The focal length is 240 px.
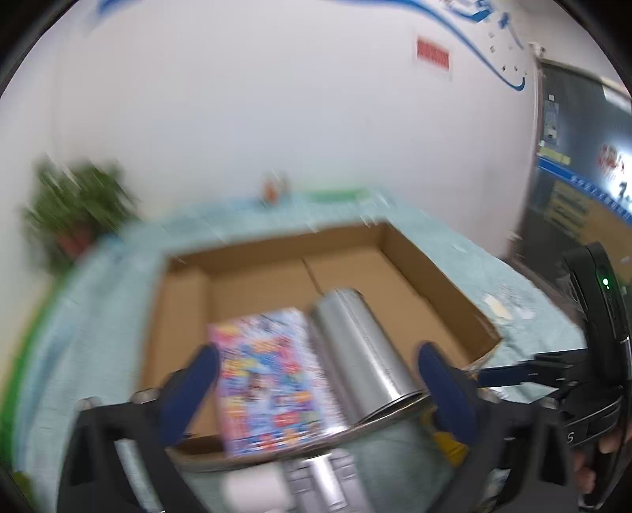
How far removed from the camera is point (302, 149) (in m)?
0.83

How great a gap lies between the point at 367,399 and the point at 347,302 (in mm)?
122

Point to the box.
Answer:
(427, 291)

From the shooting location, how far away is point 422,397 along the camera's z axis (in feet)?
0.69

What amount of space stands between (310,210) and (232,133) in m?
0.40

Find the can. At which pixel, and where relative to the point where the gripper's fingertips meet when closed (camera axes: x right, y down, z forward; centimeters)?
(362, 356), offset (4.8, 5.0, 10.4)

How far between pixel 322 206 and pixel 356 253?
1.210 ft

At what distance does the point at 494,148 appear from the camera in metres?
1.18

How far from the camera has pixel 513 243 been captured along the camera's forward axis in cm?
184.4

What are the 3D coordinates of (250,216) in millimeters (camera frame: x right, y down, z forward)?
(-217, -190, 767)

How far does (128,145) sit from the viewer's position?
1.871 feet

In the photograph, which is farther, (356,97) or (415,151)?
(415,151)

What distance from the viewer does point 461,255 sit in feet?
1.88

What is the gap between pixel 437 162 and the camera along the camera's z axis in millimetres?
1087

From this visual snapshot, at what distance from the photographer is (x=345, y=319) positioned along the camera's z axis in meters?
0.27

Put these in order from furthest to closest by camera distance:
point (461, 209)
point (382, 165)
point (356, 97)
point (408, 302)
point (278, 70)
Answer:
point (461, 209), point (382, 165), point (356, 97), point (278, 70), point (408, 302)

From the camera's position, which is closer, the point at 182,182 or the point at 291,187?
the point at 182,182

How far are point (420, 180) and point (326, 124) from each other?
23.25 inches

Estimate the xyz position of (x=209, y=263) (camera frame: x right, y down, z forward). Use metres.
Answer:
(-0.197, -0.018, 0.420)
